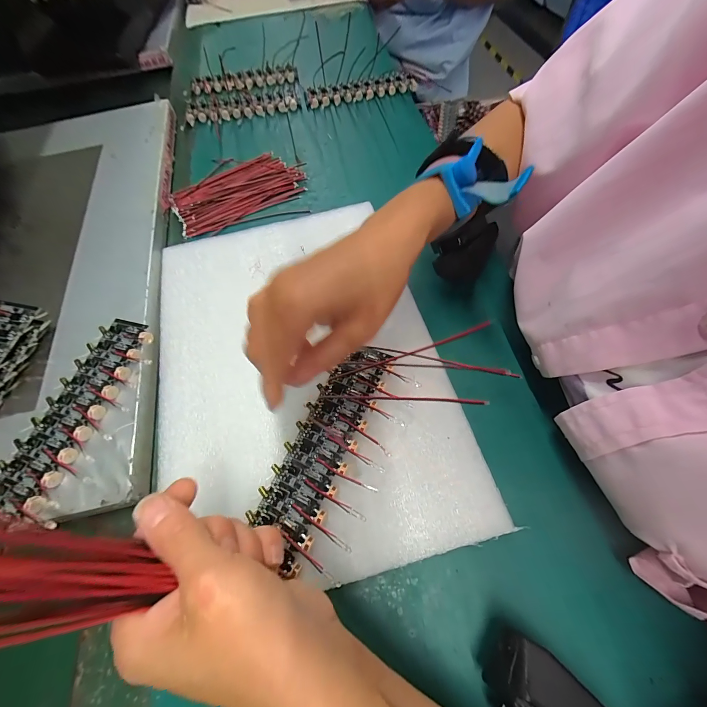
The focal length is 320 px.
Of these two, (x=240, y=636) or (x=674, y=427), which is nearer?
(x=240, y=636)

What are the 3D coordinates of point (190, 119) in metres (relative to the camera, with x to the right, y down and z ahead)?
(-0.225, -0.323, 0.443)

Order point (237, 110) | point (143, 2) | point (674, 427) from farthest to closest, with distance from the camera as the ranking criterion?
point (143, 2) → point (237, 110) → point (674, 427)

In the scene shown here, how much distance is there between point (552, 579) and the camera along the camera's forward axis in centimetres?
19.2

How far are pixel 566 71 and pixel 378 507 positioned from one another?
0.306 m

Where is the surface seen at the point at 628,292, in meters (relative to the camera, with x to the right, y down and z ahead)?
(0.141, -0.031, 0.164)

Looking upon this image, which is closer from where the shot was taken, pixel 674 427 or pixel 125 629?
pixel 125 629

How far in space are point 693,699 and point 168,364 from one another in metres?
0.377

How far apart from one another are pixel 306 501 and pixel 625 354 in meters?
0.203

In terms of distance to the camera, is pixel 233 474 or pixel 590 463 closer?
pixel 590 463

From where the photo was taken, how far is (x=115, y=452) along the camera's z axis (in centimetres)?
22.3

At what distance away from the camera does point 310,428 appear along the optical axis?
229 millimetres

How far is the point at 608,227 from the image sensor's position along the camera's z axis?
17.6cm

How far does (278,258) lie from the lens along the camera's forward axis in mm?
312

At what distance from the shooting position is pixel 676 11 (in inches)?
6.04

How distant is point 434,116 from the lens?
2.757 feet

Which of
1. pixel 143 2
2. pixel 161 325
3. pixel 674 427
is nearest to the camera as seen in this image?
pixel 674 427

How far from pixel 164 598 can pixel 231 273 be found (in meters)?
0.249

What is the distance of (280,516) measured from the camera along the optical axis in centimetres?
20.3

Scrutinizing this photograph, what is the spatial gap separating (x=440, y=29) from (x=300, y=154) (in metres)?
0.782

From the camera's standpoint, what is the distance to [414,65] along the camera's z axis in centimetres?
85.1

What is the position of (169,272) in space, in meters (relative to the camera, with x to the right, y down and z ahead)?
(-0.177, -0.078, 0.308)

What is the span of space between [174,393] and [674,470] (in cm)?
30.5
